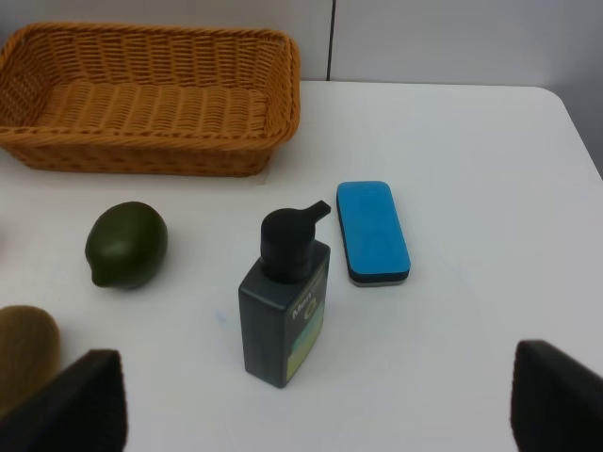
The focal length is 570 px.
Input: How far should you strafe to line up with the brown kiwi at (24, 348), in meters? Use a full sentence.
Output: In the left-right direction, the brown kiwi at (24, 348) is displaced from the claw by 0.180 m left.
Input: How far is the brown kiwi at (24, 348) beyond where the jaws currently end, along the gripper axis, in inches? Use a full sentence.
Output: Counting only the direction the gripper points, the brown kiwi at (24, 348) is ahead of the jaw tips by 8.2 in.
